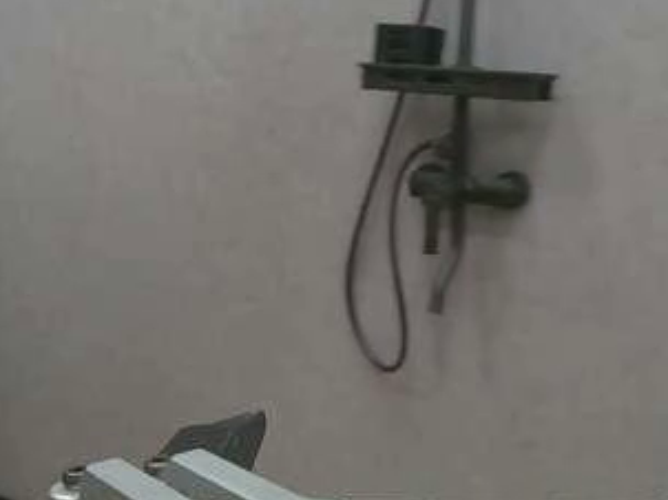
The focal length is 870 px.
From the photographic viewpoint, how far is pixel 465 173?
4.265 ft

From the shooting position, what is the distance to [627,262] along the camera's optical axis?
48.74 inches

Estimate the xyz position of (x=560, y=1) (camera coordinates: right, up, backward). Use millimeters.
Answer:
(330, 362, -1224)

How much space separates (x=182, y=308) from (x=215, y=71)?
46.5 cm

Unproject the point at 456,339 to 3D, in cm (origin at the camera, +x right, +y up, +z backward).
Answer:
(20.4, -14.7, -141.7)

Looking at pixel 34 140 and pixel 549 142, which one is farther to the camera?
pixel 34 140

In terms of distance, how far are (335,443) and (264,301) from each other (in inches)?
11.34

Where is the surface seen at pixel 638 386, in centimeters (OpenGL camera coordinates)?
(45.6, -20.4, -126.3)

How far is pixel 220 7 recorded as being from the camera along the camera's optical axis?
1560 mm

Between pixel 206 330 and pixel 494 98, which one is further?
pixel 206 330

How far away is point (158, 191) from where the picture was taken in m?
1.72

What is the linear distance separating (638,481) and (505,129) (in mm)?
575

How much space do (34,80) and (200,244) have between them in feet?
1.73

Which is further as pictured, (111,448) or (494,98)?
(111,448)

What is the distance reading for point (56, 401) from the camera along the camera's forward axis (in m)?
2.00

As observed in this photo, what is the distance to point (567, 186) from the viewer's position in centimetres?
126.8

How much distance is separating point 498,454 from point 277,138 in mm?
660

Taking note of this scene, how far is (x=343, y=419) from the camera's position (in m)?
1.57

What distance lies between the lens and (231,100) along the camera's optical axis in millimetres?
1584

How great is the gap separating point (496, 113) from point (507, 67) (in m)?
0.07

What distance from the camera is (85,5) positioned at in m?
1.74
